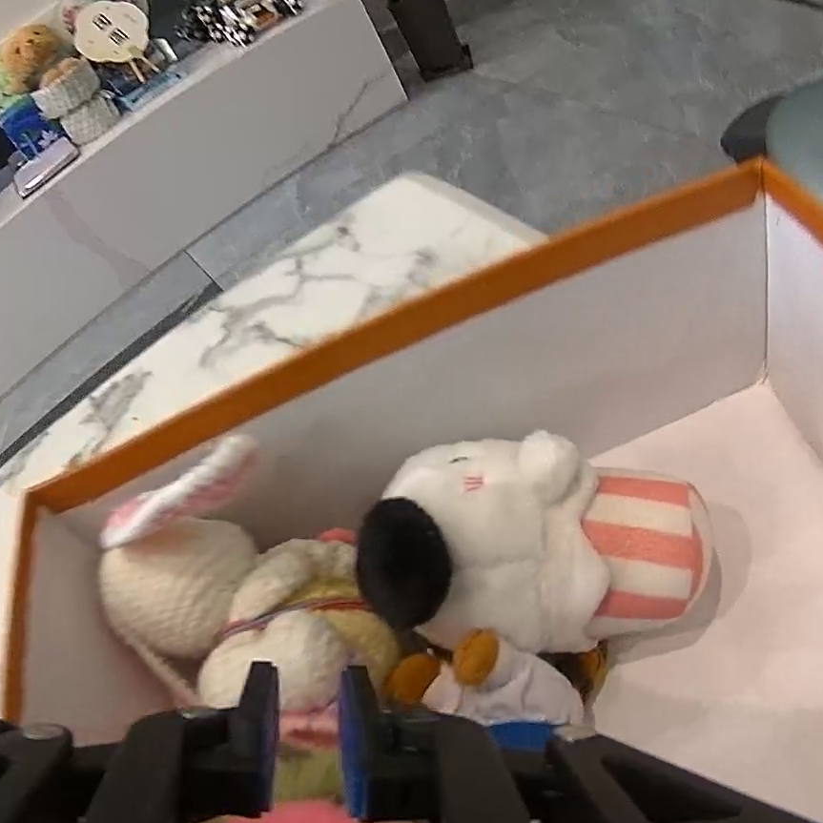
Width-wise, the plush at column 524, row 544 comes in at 0.066 metres.
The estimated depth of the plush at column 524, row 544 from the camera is 0.200 metres.
